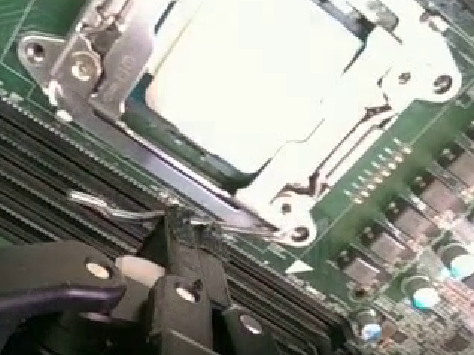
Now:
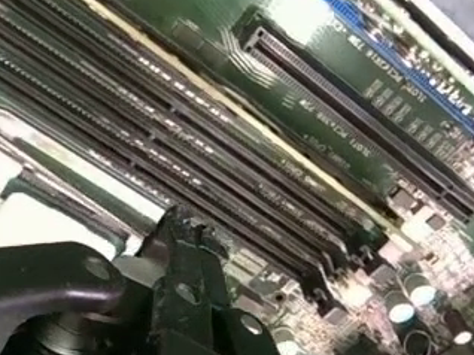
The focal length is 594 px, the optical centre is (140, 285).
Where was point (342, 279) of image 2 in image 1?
out of view
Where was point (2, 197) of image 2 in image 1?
out of view
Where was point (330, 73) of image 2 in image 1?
out of view
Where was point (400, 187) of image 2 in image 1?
out of view
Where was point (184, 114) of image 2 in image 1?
out of view
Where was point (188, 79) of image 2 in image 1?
out of view
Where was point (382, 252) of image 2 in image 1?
out of view
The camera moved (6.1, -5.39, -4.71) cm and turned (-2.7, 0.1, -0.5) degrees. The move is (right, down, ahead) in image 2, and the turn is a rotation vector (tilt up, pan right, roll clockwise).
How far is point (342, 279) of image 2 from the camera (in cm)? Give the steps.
In image 1: out of view, so can't triangulate
Depth ≈ 18.6 cm
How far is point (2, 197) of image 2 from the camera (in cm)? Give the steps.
In image 1: out of view, so can't triangulate
Depth ≈ 18.3 cm
